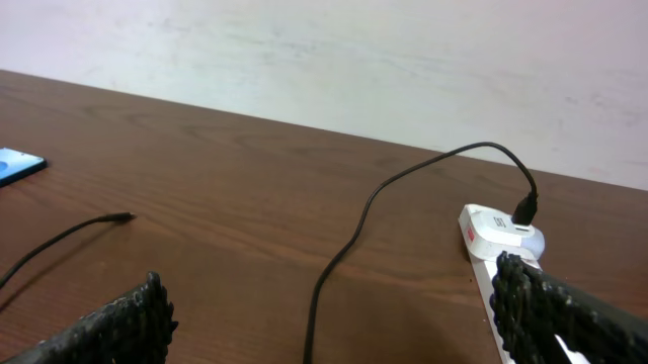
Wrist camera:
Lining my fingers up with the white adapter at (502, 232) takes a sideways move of 7 inches to the right.
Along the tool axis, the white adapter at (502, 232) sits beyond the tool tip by 8 inches.
